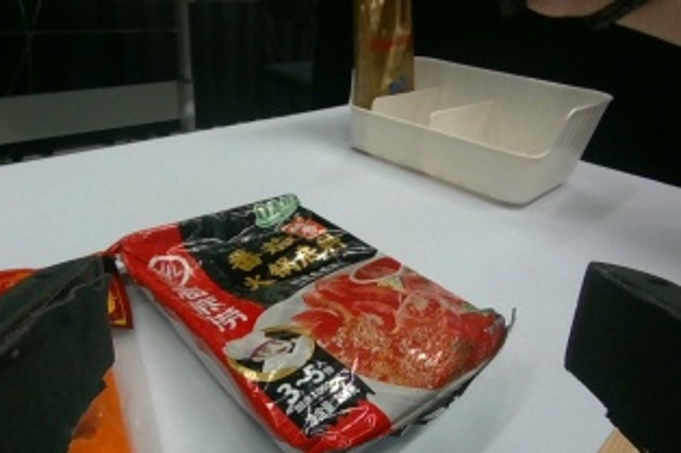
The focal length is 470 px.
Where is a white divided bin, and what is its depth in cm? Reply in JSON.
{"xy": [491, 128], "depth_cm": 53.7}
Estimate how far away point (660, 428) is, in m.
0.072
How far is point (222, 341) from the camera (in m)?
0.219
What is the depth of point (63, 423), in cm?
7.2
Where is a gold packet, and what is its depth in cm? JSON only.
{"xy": [382, 79], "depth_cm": 52.1}
